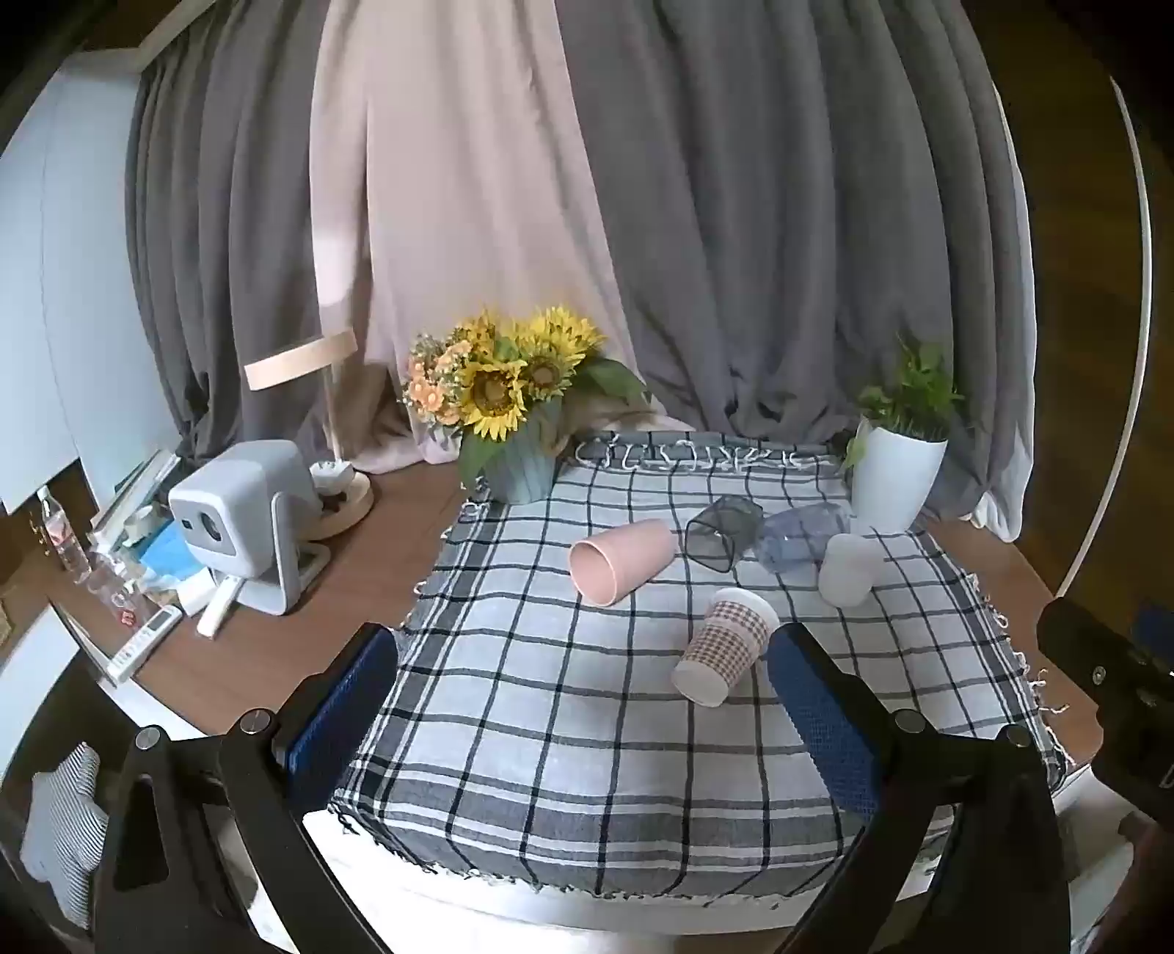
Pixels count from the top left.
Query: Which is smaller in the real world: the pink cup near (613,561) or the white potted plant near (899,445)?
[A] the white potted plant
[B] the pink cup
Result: [B]
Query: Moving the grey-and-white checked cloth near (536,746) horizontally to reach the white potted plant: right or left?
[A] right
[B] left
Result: [A]
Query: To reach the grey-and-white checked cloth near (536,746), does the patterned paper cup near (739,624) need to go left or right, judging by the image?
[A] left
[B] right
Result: [A]
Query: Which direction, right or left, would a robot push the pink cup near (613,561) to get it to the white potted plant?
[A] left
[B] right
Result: [B]
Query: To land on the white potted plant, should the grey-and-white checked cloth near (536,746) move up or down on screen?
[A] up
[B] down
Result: [A]
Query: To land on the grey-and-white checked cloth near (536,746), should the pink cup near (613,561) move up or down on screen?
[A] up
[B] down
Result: [B]
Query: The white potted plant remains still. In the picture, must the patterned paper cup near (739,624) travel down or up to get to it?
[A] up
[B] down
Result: [A]
